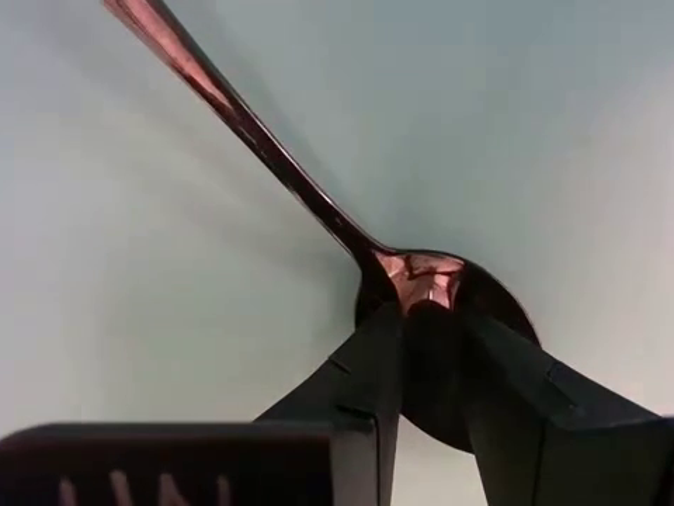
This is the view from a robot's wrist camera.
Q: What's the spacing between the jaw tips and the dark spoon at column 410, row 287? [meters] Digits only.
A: 0.012
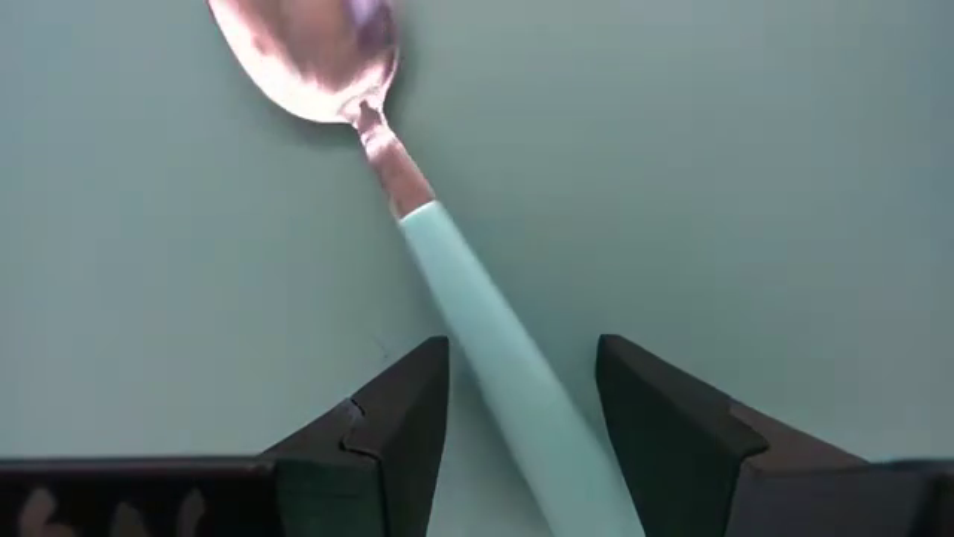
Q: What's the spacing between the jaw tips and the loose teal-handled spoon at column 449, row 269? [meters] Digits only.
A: 0.027
